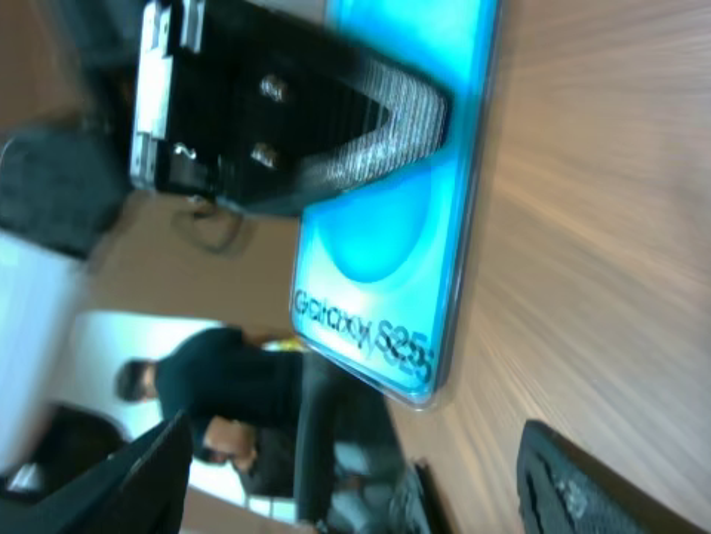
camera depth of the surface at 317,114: 13.5 cm
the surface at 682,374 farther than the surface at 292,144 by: 11.7 cm
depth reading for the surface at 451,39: 11.4 cm
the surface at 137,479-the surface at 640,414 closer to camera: the surface at 137,479
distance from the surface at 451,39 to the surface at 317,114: 4.1 cm
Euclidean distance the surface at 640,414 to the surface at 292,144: 26.5 cm
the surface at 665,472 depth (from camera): 26.2 cm
